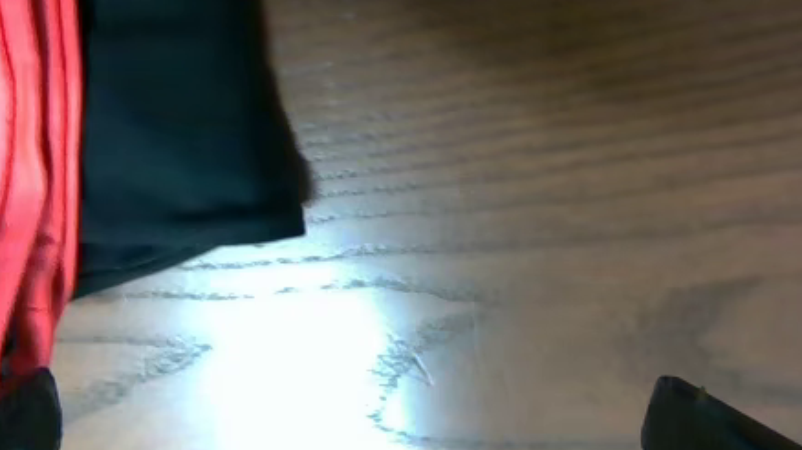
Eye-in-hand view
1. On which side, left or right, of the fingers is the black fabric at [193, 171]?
left
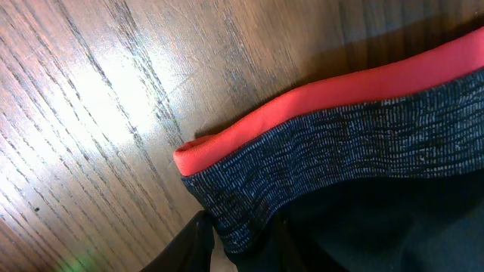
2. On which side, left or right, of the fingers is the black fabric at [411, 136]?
right
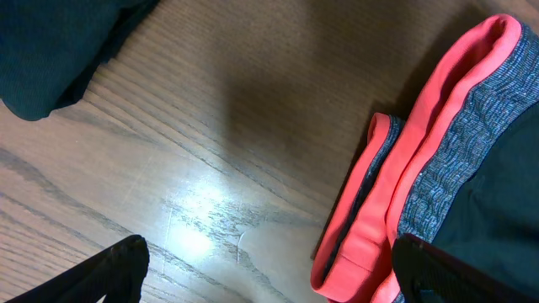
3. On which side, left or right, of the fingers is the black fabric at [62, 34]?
left
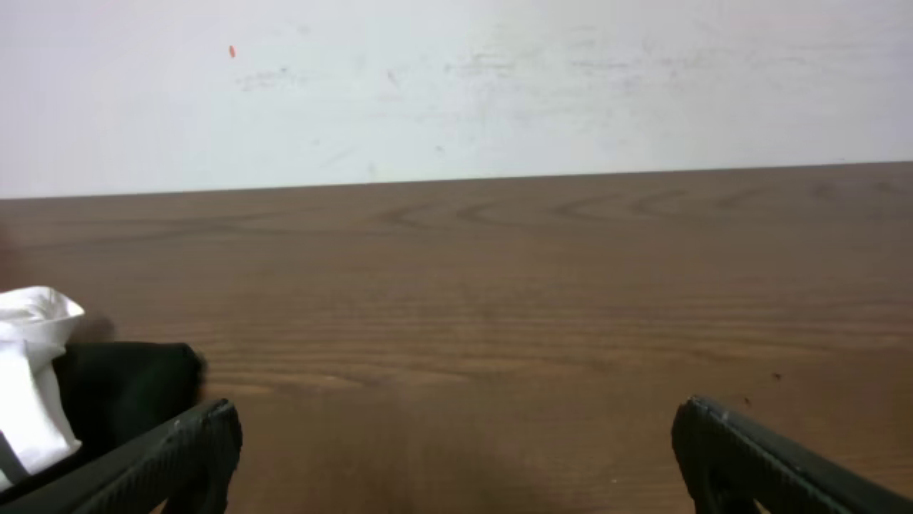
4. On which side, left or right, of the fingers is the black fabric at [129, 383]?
left
